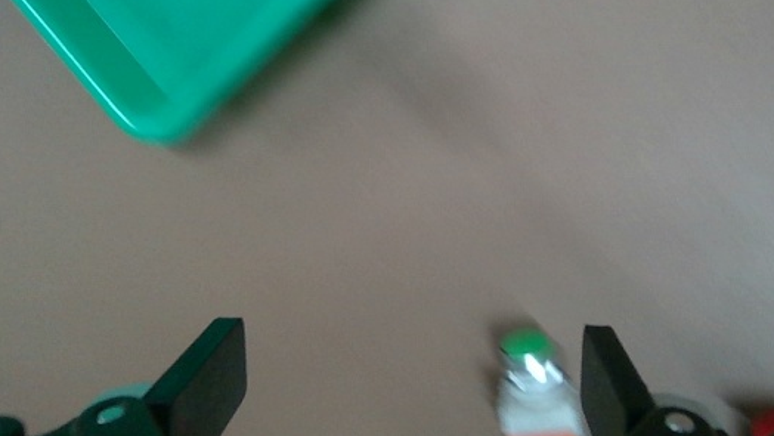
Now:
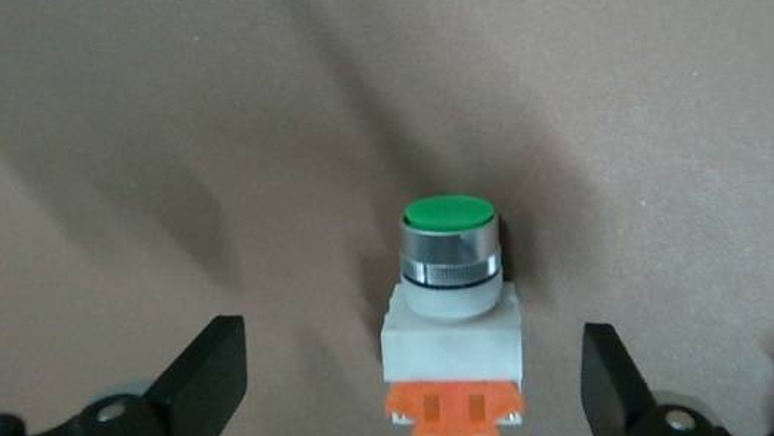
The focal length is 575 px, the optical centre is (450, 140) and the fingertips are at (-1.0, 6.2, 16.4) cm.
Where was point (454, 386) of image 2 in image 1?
[540, 433]
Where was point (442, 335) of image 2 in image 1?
[529, 408]
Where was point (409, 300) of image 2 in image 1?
[509, 390]
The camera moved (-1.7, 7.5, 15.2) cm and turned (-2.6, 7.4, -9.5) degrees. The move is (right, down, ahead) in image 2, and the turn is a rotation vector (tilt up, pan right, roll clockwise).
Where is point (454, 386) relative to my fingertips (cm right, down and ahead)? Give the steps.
Same point in image 1: (540, 433)
Lens distortion: small
With the camera's turn undone = (540, 433) rotated by (2.6, -7.4, 9.5) degrees = (418, 404)
Parallax in x = 418 - 454 = -36 px
Pixels from centre = 418 - 450 = -32 px
Depth = (focal length * move right - pixels from centre * move ahead) / parallax = (575 * (-1.7) - (-32) * 15.2) / (-36) = (-977.5 - (-486.4)) / (-36) = -491.1 / (-36) = 13.6 cm
Right of the camera = (x - centre x) * depth / focal length = (454 - 450) * 13.6 / 575 = 0.1 cm
Down from the camera = (y - centre y) * depth / focal length = (386 - 140) * 13.6 / 575 = 5.8 cm
From the fingertips = (right, down, depth) - fingertips = (0.1, 5.8, 13.6) - (-1.0, 6.2, 16.4) = (1.1, -0.4, -2.8) cm
Between the fingers? maybe
